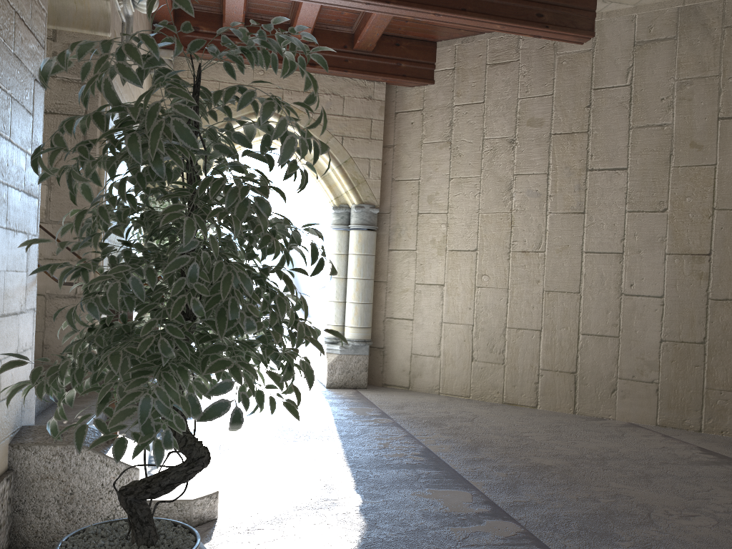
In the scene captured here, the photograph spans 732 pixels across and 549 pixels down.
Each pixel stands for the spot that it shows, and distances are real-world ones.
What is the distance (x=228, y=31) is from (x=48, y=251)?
9.70ft

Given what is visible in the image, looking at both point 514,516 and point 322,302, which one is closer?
point 514,516

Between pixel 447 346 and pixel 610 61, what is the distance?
110 inches

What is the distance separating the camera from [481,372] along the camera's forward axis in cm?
575

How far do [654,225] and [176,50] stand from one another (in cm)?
452

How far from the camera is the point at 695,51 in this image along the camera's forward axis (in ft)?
15.9

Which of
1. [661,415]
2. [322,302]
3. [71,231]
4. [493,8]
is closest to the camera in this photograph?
[71,231]

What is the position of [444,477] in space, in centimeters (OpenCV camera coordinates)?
(41, 91, 332)

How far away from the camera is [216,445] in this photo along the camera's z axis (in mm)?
3260

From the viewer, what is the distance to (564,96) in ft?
17.6

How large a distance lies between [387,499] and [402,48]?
14.7 feet

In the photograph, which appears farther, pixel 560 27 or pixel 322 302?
pixel 322 302

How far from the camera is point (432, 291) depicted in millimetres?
6013

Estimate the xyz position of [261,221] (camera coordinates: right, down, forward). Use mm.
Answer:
(-236, -186, 1426)

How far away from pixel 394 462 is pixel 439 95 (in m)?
3.80

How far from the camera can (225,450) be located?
11.8ft

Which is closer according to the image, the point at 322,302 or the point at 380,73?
the point at 380,73

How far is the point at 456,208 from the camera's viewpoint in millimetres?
5890

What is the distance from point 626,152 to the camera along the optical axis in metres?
5.11

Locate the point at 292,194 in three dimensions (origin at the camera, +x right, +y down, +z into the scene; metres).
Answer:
(-0.90, -1.34, 7.74)

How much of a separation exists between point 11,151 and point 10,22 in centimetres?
38

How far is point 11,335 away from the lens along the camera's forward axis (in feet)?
6.83

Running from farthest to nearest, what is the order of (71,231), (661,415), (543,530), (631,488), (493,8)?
(661,415), (493,8), (631,488), (543,530), (71,231)
